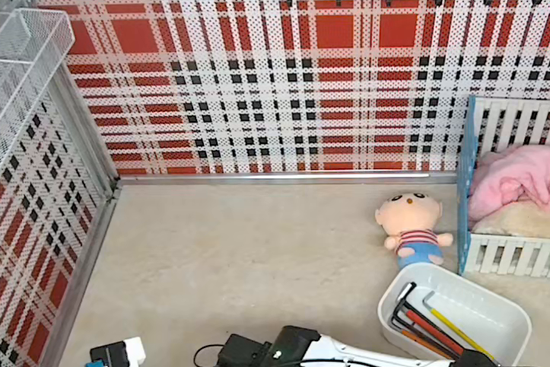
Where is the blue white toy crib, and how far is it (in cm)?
(544, 186), 101.5 cm
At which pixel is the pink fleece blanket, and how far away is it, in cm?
(504, 173), 100.8 cm
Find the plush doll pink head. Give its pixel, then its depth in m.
(411, 220), 1.061 m
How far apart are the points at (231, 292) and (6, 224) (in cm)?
39.1
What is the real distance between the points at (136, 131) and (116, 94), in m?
0.108
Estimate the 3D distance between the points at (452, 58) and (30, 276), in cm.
86.9
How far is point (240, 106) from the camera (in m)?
1.156
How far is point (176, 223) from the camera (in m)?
1.159
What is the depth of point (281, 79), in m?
1.101
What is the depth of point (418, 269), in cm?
100.9
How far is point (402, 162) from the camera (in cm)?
127.0
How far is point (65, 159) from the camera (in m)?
1.121
